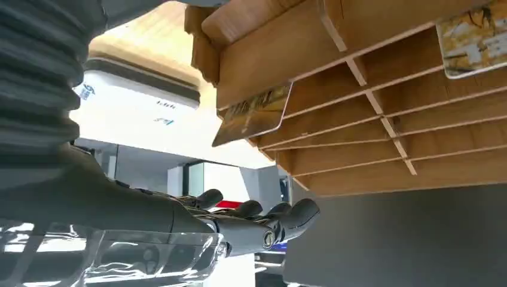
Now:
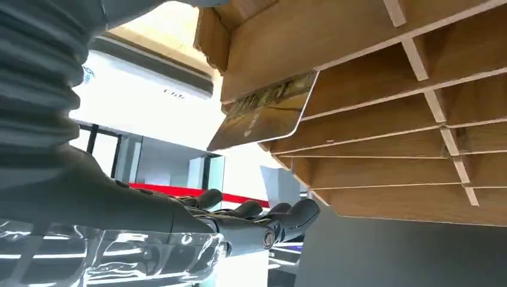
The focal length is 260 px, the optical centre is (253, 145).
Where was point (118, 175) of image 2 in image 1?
hidden
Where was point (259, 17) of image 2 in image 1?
[243, 40]
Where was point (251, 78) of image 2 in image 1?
[241, 89]
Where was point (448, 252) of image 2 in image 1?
[404, 218]
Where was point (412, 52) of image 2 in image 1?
[354, 68]
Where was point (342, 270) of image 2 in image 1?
[323, 246]
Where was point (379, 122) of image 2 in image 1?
[339, 116]
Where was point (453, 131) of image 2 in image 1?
[389, 119]
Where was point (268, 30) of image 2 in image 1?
[251, 51]
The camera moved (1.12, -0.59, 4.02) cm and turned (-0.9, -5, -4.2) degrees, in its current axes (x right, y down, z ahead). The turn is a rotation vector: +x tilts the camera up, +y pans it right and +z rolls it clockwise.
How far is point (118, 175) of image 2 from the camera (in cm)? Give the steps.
Same point in image 1: hidden, so can't triangulate
Depth ~ 313.4 cm
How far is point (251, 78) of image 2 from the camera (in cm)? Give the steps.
Same point in image 1: (241, 89)
Lens distortion: small
Corrected for the turn = (241, 89) rotated by (0.9, 5, 4.2) degrees = (268, 85)
Parallax in x = 268 - 251 = 17 px
Pixels from centre = 268 - 253 = 15 px
Depth = (focal length * move right - pixels from centre * move ahead) / parallax = (260 * 1.12 - 15 * 4.02) / 17 = (291.2 - 60.3) / 17 = 230.9 / 17 = 13.6 cm
